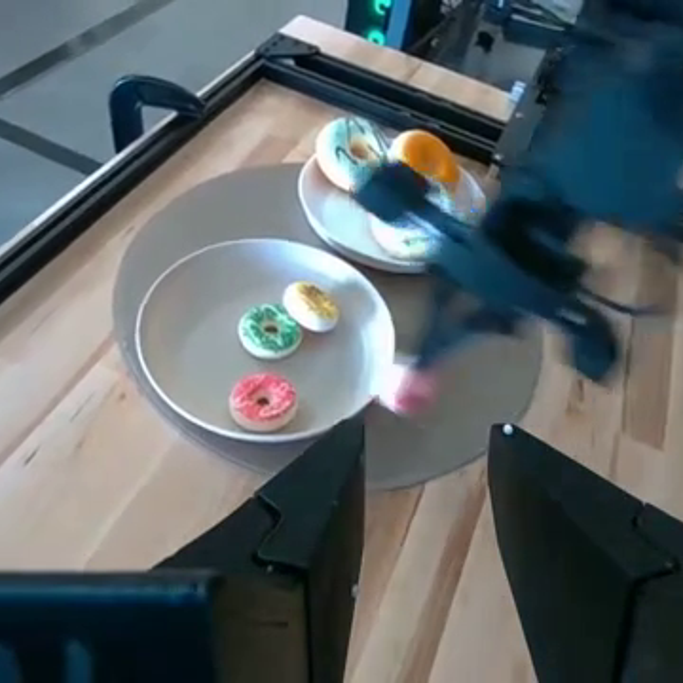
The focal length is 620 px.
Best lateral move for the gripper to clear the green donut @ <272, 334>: right.
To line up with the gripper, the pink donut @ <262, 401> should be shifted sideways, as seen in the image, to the right.
